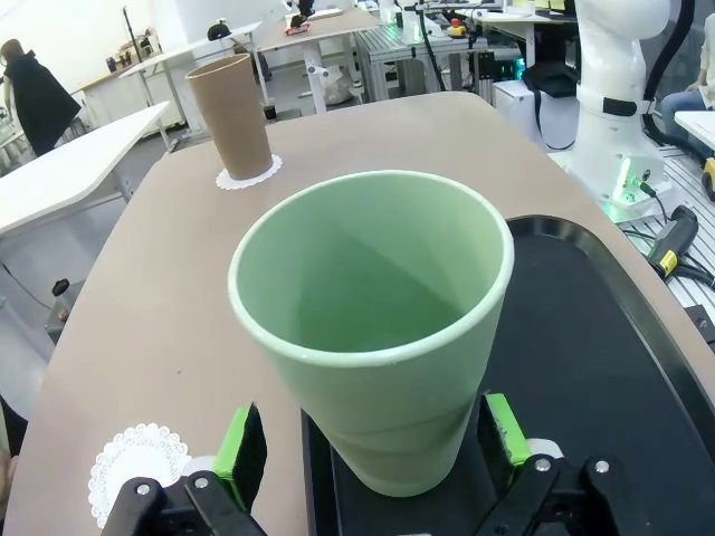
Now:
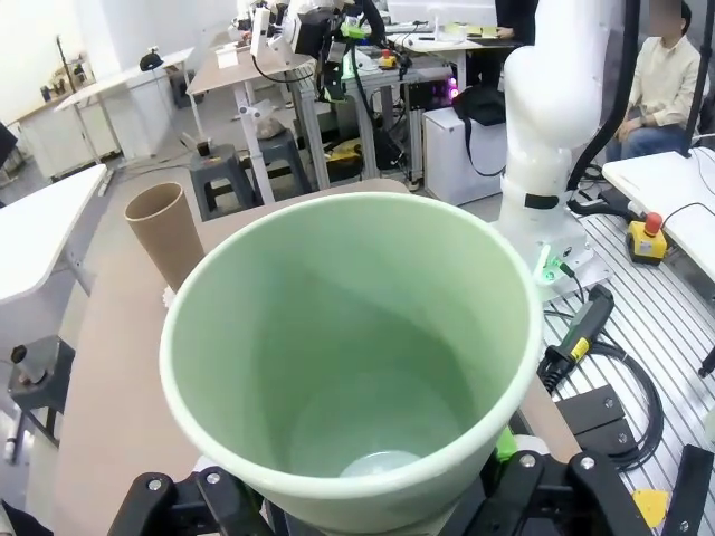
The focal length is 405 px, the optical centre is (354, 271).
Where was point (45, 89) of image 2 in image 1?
[111, 61]
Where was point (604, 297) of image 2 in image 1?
[689, 217]
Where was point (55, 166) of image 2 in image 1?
hidden
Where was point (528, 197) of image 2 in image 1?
[606, 101]
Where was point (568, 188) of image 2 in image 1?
[645, 97]
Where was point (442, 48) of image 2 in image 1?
[511, 20]
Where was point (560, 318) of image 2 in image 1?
[641, 239]
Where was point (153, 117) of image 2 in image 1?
hidden
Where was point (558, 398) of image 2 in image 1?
hidden
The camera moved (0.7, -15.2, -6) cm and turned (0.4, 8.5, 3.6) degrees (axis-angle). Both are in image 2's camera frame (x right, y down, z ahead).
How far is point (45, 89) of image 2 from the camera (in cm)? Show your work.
Same point in image 1: (111, 61)
Lens distortion: too large to triangulate
Depth by eye ~ 278.1 cm
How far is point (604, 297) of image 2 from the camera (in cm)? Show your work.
Same point in image 1: (689, 217)
Lens distortion: too large to triangulate
Depth by eye ~ 59.3 cm
